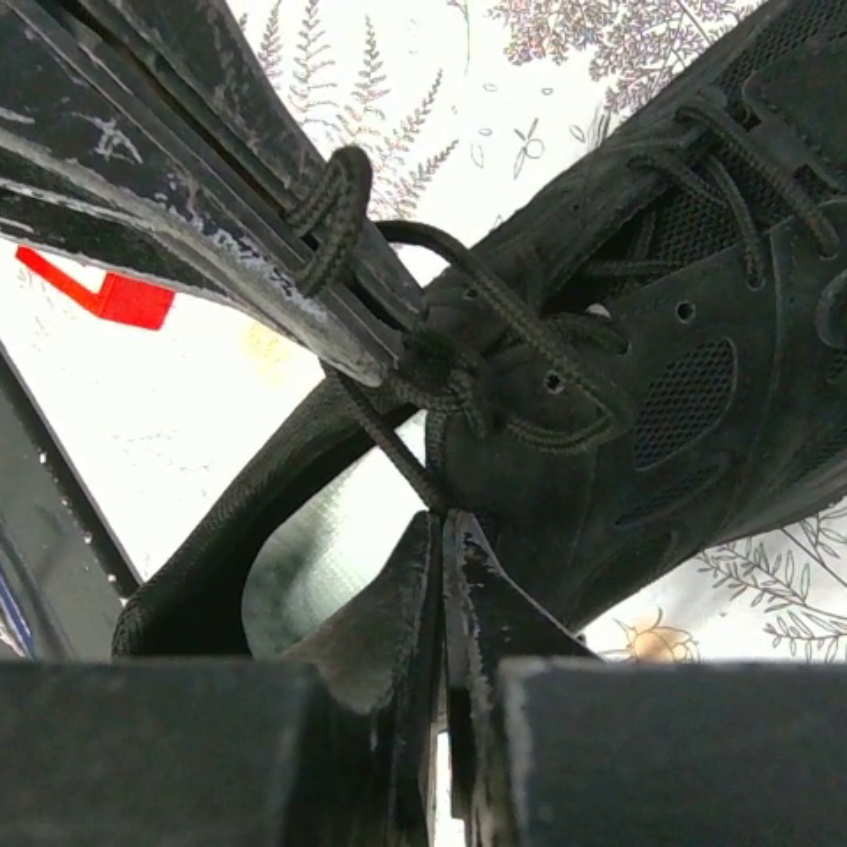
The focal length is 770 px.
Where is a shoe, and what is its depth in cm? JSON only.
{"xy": [756, 299], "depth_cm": 15.1}
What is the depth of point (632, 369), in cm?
15.1
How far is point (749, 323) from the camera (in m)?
0.15
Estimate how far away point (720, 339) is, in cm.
15.3
